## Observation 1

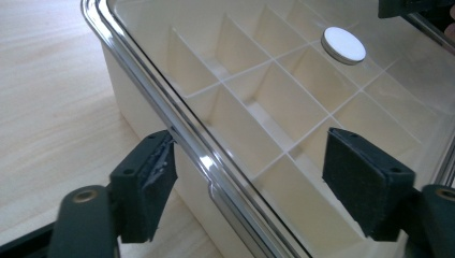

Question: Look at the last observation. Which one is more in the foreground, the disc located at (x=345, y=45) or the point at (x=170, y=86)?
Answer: the point at (x=170, y=86)

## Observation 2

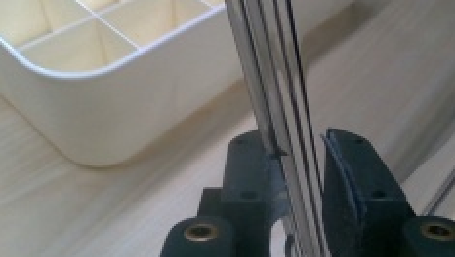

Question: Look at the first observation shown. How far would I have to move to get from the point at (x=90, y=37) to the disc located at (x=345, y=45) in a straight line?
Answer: 0.215 metres

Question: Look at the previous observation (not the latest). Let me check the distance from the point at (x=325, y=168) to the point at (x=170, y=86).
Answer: 0.075 metres

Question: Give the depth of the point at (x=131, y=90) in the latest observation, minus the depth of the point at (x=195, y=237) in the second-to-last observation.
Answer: 0.050 metres

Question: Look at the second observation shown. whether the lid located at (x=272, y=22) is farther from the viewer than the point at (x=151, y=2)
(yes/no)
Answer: no

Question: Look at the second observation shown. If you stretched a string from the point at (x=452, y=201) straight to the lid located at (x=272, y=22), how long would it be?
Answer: 0.224 metres

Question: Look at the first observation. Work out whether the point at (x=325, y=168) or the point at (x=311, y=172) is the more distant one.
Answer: the point at (x=311, y=172)

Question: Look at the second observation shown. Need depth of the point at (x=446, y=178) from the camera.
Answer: 0.259 metres

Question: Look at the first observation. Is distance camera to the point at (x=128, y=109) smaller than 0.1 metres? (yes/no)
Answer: no

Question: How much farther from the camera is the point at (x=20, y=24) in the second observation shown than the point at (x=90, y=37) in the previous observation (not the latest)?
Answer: 0.070 metres

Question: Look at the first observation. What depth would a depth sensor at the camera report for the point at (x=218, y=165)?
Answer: 0.087 metres

